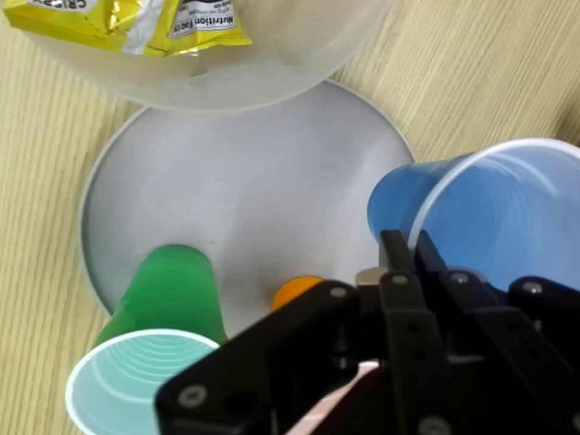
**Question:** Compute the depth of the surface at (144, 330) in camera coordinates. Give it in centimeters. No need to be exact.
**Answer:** It's roughly 25 cm from the lens.

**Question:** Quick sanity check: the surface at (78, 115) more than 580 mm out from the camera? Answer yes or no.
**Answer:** no

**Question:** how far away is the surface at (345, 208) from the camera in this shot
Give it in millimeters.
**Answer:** Roughly 363 mm.

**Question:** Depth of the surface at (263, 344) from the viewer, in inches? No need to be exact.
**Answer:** Roughly 4 in.

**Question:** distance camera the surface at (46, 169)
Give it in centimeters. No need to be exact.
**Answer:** I'd estimate 31 cm.

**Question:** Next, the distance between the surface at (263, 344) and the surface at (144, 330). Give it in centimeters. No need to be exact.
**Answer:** ~16 cm

